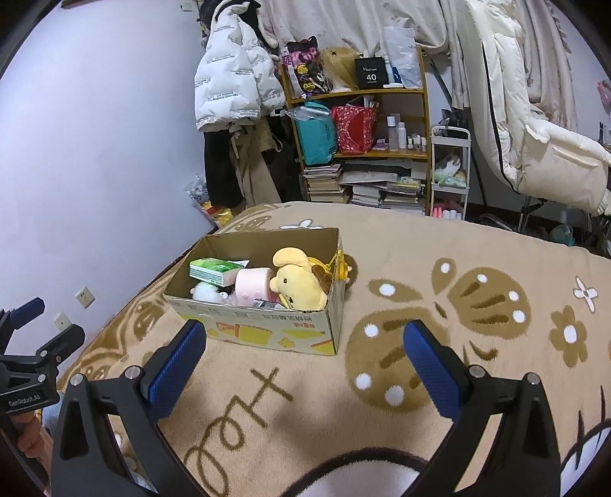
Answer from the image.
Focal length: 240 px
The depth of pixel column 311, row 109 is 1010 millimetres.
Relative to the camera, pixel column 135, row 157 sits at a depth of 932 millimetres.
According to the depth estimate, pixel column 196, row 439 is 215 millimetres from the camera.
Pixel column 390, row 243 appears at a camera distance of 472 millimetres.
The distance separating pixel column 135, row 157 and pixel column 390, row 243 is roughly 1265 millimetres.
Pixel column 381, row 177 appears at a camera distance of 1141 millimetres.
